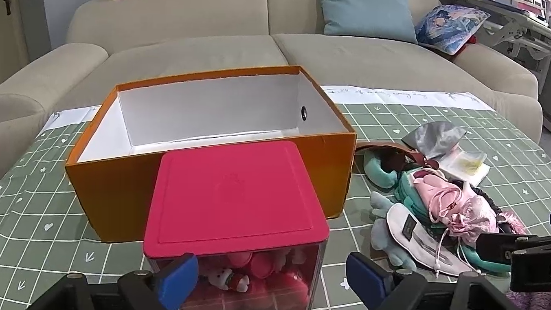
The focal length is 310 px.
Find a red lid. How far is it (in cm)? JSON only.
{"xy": [242, 197], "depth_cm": 20.7}
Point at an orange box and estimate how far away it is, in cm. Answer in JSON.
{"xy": [145, 119], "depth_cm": 43.4}
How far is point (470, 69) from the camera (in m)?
0.928
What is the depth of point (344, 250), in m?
0.310
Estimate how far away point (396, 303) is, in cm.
7.5
